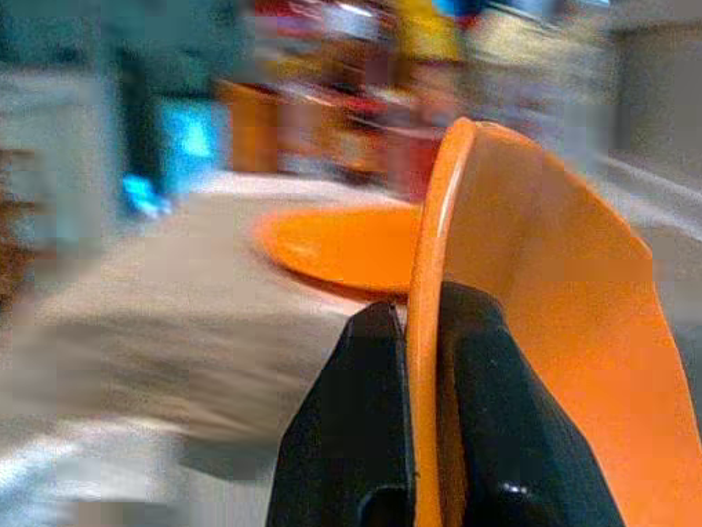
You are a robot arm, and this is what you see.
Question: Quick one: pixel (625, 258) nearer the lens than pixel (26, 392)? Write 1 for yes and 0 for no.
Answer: 1

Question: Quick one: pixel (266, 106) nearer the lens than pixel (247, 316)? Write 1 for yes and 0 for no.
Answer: 0

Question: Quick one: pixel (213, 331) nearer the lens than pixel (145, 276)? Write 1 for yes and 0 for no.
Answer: 1

